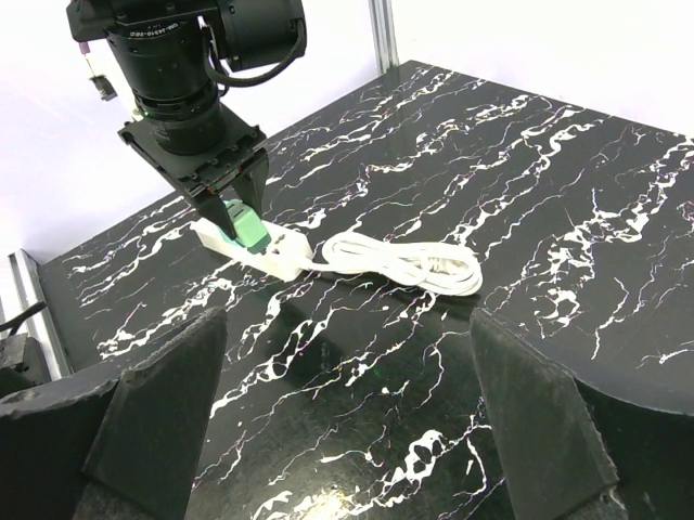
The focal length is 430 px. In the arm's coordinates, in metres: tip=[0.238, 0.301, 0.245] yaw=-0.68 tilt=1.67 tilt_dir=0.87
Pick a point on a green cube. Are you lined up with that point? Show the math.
Green cube: at (246, 231)
Spot straight below the gripper: (409, 514)
Gap right in the image ~ -0.125 m
Gap up in the image ~ 0.224 m
Image right, in the arm's axes = (cos(yaw), sin(yaw)) = (cos(-0.68), sin(-0.68)) = (0.778, -0.629)
Image up, in the arm's axes = (-sin(yaw), cos(yaw)) = (0.629, 0.778)
Move = gap right * image right + gap up * image up = -0.125 * (0.778, -0.629) + 0.224 * (0.629, 0.778) = (0.044, 0.253) m
Target = tip + move = (0.238, 0.301) + (0.044, 0.253) = (0.282, 0.554) m
Length of the move = sqrt(0.044**2 + 0.253**2) = 0.257 m
Lined up (within 0.02 m)? 0.257 >= 0.02, so no
